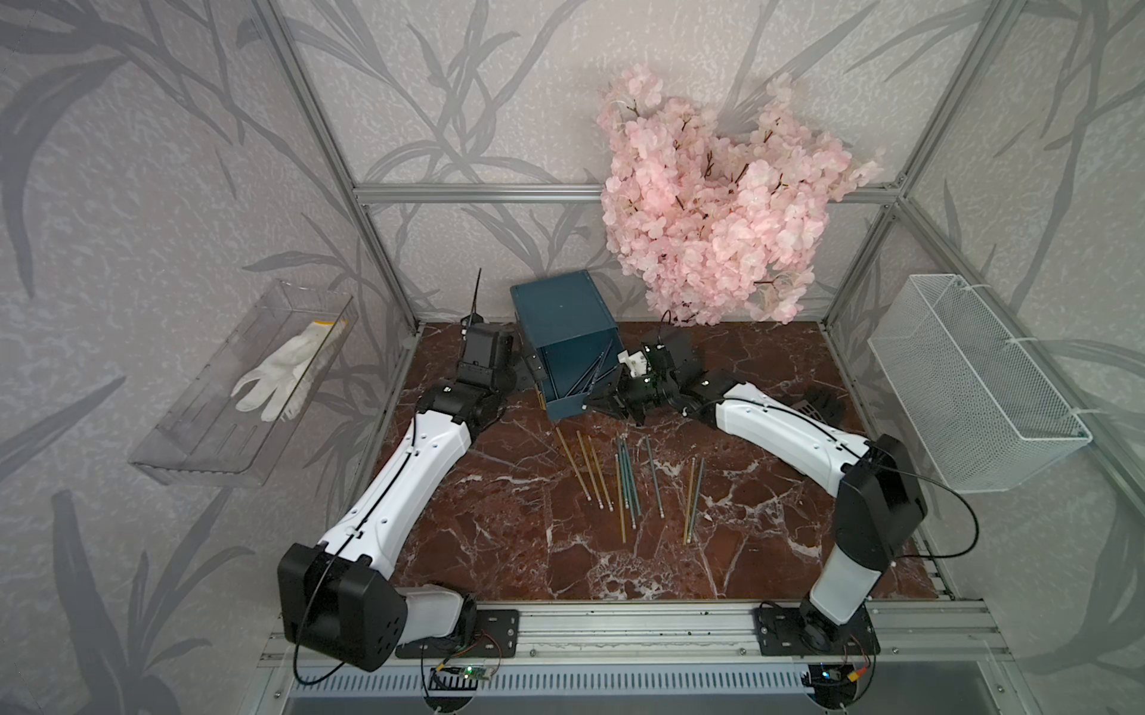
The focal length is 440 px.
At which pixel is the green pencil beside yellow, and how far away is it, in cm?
(690, 531), 86.0 cm
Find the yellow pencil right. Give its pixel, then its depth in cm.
(693, 460), 96.0 cm
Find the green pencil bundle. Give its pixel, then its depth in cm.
(628, 472), 93.7 cm
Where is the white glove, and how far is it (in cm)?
(286, 376), 69.0 cm
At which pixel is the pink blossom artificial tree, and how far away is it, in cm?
(712, 230), 63.5 cm
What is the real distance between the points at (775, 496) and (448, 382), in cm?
70.2
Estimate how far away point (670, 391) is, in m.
0.646
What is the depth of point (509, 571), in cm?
81.8
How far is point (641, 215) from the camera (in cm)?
67.6
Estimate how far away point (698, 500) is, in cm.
90.1
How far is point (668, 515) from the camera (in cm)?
88.6
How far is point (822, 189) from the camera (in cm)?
66.9
